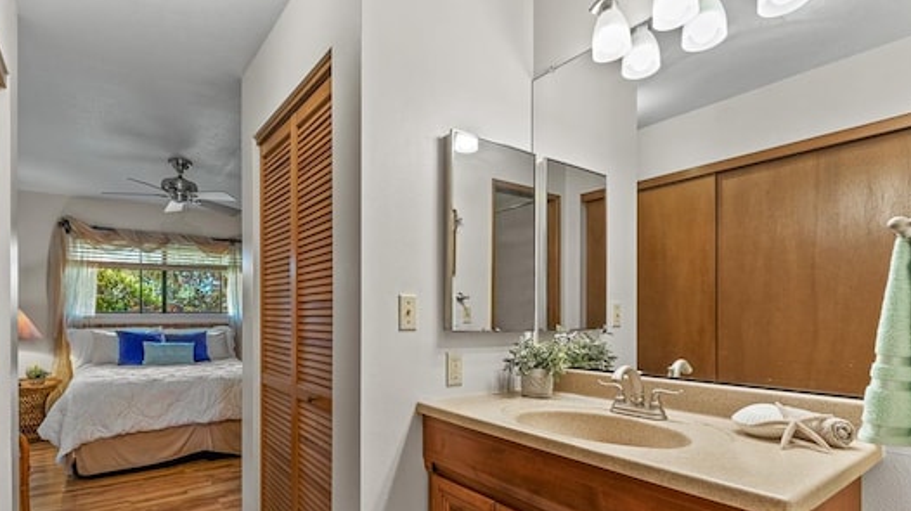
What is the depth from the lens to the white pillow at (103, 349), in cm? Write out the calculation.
Edges: (103, 330), (103, 364)
Real size parallel to the image plane: about 35.0 cm
Size in the image = 364 - 330 = 34 px
Focal length: about 490 px
Depth = focal length * real size / size in the image = 490 * 35.0 / 34 = 504.4 cm
